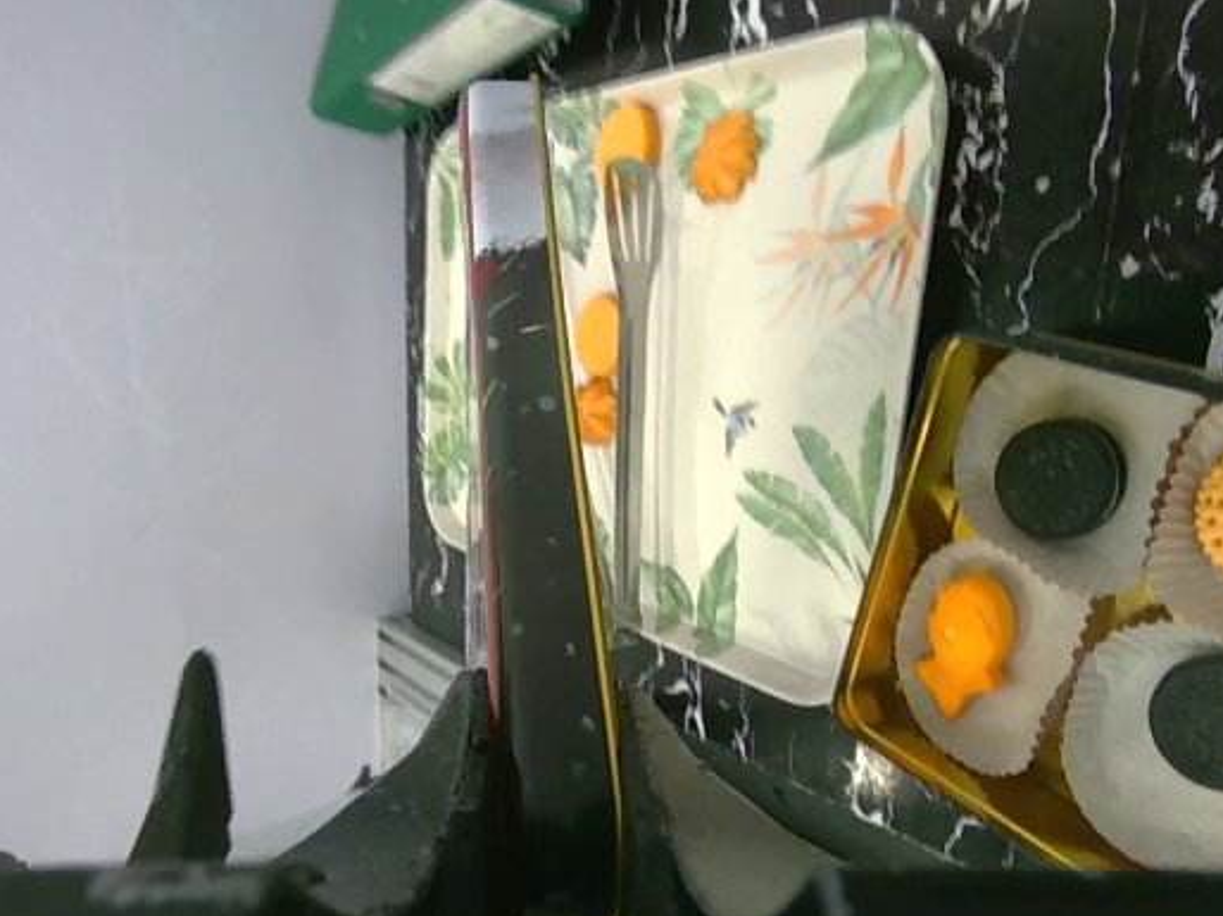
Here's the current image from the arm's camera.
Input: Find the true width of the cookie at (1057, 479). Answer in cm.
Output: roughly 4.5 cm
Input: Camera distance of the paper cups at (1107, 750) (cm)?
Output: About 34.1 cm.
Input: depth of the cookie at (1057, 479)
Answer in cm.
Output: Close to 34.3 cm.
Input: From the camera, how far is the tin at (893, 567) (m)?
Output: Somewhere near 0.388 m.
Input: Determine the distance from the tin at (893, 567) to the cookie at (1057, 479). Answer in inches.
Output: The distance is about 2.8 in.
